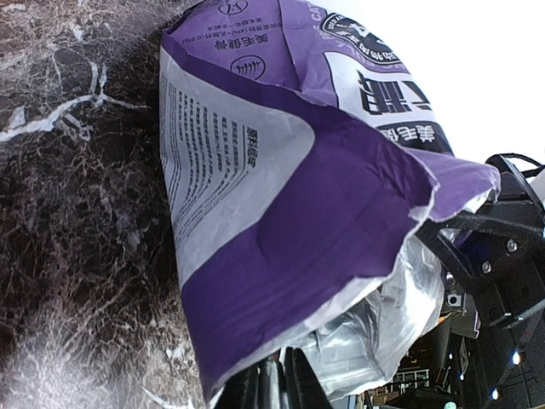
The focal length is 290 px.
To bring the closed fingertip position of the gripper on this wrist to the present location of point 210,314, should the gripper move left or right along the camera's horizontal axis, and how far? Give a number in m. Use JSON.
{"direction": "left", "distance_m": 0.021}

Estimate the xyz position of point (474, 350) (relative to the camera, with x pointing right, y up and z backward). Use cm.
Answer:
(361.2, -249.8, -370.3)

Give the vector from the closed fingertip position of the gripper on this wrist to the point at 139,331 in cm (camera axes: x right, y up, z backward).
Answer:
(-7.6, -2.0, -5.7)

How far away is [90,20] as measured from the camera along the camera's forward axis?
5.64 inches

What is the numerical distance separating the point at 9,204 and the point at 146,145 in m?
0.105

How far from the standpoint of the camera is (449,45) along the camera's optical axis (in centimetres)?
42.9

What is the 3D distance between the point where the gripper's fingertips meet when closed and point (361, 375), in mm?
97

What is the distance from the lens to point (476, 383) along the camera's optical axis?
3353 mm

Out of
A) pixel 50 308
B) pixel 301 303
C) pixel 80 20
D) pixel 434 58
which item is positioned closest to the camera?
pixel 301 303

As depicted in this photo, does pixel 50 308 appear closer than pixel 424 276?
Yes

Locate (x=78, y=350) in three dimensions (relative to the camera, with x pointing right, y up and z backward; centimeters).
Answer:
(-9.1, -7.0, -11.0)

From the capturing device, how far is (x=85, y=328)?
11.8 cm

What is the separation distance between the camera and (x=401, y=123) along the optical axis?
0.115 metres

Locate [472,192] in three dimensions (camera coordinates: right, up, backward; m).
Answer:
(0.069, 0.004, -0.080)

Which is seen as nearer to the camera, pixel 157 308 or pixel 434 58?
pixel 157 308

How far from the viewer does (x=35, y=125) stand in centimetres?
10.9

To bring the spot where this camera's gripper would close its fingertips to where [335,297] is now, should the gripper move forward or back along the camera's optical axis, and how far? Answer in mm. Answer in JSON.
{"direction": "back", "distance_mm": 21}

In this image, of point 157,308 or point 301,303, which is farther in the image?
point 157,308

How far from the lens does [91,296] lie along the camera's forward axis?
0.126m

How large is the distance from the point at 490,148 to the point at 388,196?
64.2 centimetres

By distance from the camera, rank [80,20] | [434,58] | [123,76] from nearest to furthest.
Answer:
[80,20]
[123,76]
[434,58]

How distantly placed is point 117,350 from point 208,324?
0.269ft

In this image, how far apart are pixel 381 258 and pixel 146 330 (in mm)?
146

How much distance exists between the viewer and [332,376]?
148 mm

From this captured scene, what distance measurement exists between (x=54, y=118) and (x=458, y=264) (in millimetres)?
232

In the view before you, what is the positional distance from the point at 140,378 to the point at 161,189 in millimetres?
124

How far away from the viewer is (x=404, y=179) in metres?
0.069
